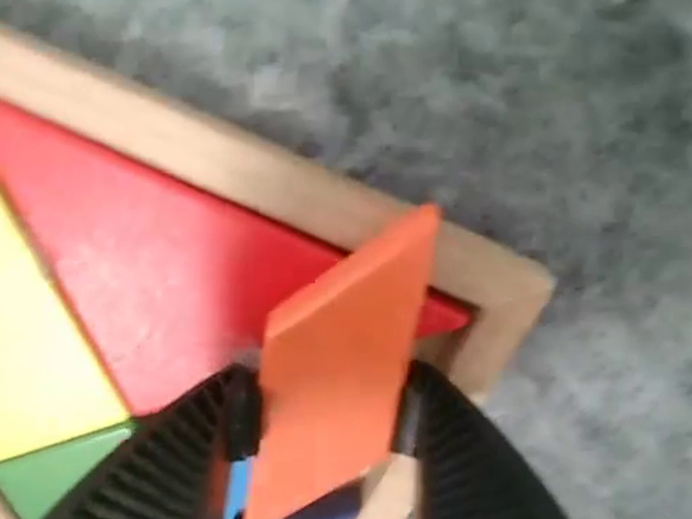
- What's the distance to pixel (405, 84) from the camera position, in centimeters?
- The depth is 10.9 centimeters.
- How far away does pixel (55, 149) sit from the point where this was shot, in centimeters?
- Somewhere near 10.6 centimeters.
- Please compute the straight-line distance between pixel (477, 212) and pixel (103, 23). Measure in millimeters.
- 73 millimeters
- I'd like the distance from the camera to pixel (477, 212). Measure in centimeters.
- Estimated at 11.7 centimeters.
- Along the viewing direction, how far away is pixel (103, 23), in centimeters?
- About 10.7 centimeters from the camera.
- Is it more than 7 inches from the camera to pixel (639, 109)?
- no
